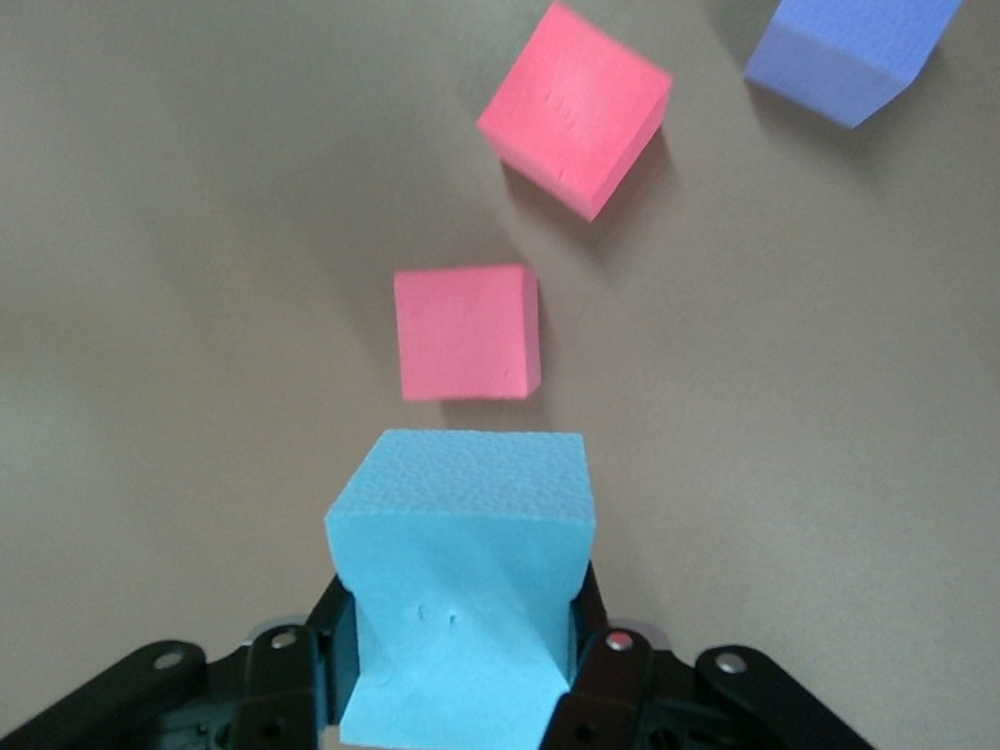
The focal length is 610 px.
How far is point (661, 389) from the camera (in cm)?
32.2
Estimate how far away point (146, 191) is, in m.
0.358
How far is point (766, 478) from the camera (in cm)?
31.8
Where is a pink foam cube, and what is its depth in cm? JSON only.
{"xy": [466, 321], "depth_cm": 27.6}
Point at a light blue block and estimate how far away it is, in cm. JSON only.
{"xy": [460, 532], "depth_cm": 13.2}
